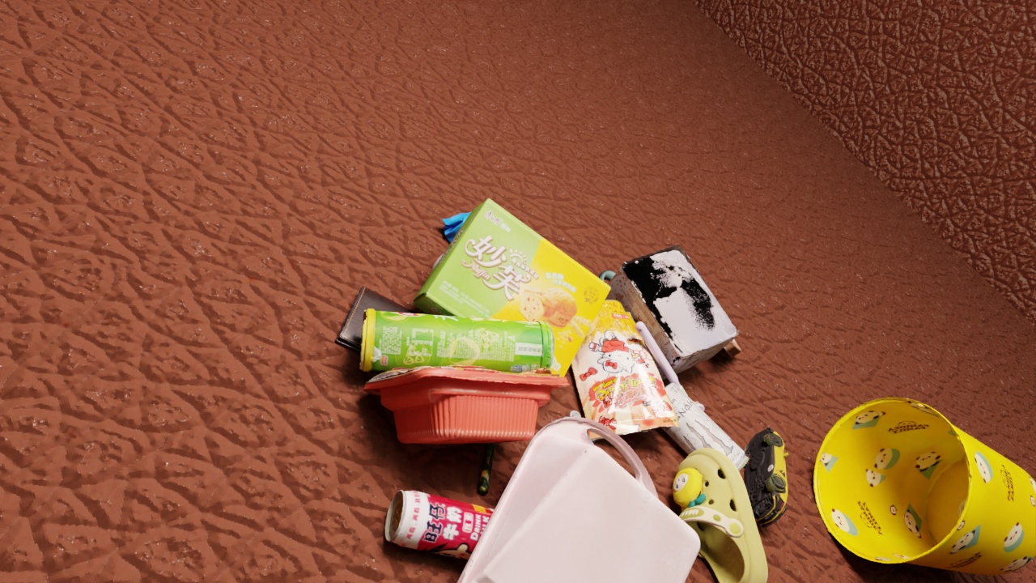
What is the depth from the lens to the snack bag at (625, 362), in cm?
103.0
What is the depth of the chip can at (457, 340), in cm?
85.6
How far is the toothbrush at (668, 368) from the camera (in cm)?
106.0
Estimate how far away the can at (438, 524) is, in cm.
74.0
